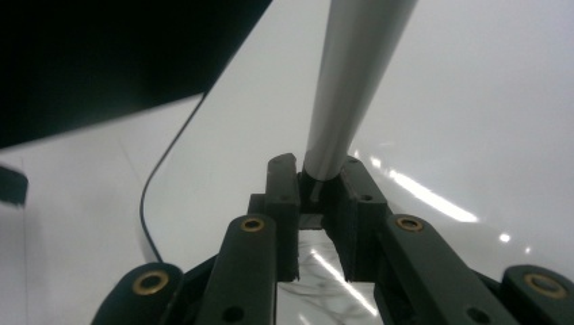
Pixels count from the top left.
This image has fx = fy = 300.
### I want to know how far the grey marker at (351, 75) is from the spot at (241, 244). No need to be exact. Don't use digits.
Four centimetres.

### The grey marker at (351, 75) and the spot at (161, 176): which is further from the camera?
The spot at (161, 176).

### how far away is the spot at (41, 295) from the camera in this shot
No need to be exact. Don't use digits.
Twenty centimetres.

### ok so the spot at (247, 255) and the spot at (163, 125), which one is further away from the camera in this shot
The spot at (163, 125).

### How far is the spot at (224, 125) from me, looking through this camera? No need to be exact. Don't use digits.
Nineteen centimetres.

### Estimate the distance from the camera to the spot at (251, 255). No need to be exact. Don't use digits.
Six centimetres.

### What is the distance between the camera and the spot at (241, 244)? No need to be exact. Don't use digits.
Six centimetres.

